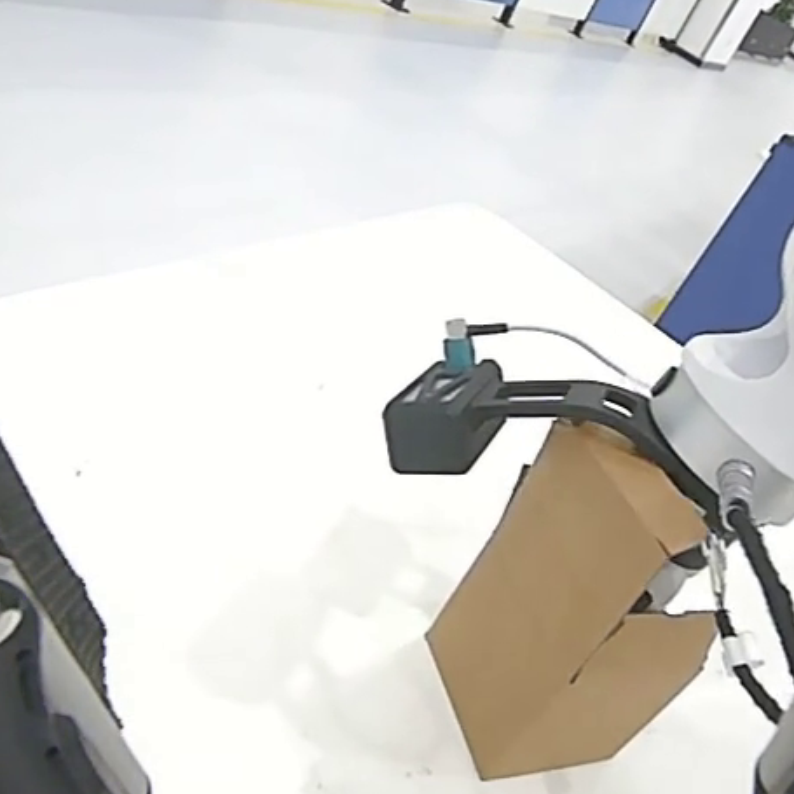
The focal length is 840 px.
the cardboard at pixel (x=550, y=667)_width (cm) = 10.7
depth to the cardboard at pixel (x=550, y=667) (cm) = 34.8
